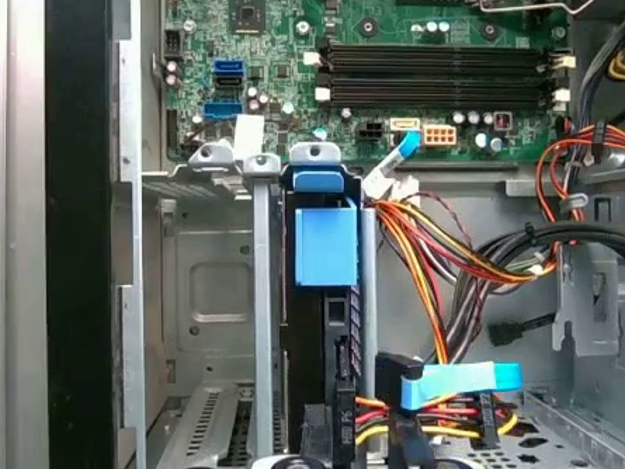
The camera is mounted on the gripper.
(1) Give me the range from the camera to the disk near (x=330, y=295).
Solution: 7.6 inches
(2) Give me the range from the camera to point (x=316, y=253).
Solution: 7.4 inches
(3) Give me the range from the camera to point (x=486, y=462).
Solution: 10.5 inches
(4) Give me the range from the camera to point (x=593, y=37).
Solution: 13.7 inches
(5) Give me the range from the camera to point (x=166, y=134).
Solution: 12.8 inches
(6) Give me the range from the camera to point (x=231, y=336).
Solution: 13.5 inches
